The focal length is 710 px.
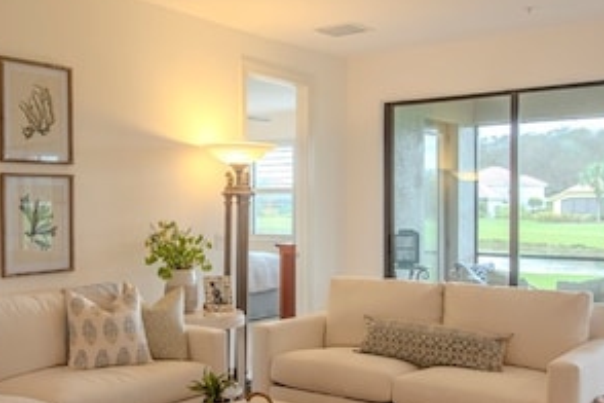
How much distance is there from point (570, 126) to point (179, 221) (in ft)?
10.5

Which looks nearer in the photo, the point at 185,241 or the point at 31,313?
the point at 31,313

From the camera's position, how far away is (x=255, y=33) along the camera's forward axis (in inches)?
221

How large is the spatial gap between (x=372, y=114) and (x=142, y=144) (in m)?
2.69

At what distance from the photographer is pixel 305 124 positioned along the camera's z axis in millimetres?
6334

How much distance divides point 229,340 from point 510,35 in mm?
3466

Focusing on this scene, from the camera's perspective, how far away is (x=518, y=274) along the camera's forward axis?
615 centimetres

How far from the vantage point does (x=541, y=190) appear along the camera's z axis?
604 cm

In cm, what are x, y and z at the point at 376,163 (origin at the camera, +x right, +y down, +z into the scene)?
(68, -35, 672)

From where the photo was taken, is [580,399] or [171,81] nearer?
[580,399]

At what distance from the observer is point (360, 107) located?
6.80 m

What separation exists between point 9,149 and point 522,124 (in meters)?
4.13

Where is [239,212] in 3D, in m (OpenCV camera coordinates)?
(-0.47, 0.08, 5.20)

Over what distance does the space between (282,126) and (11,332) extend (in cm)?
619

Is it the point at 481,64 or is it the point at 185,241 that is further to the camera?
the point at 481,64

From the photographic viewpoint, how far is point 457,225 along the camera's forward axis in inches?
256

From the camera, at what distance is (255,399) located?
3.19 metres

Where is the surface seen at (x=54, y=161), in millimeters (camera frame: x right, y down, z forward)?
(-1480, -239, 4123)

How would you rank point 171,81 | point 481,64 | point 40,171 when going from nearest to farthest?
point 40,171, point 171,81, point 481,64

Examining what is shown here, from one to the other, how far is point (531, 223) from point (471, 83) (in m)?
1.28

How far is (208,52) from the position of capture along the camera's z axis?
5225 millimetres

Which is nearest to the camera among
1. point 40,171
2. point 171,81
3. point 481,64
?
point 40,171

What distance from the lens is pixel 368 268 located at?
669 cm
